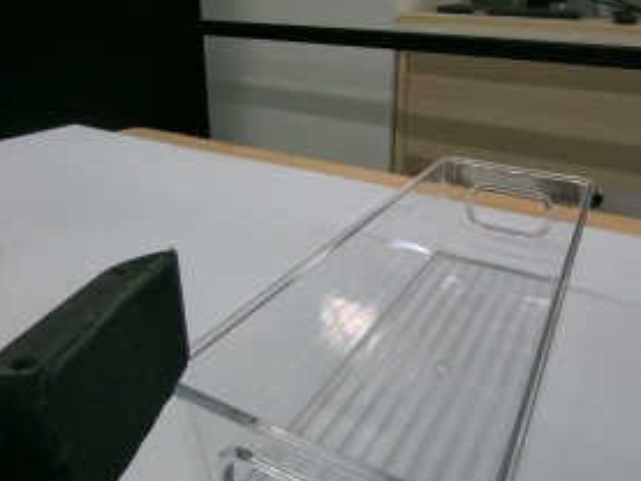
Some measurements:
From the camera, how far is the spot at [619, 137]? 125 cm
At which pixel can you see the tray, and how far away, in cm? [556, 294], 18 cm
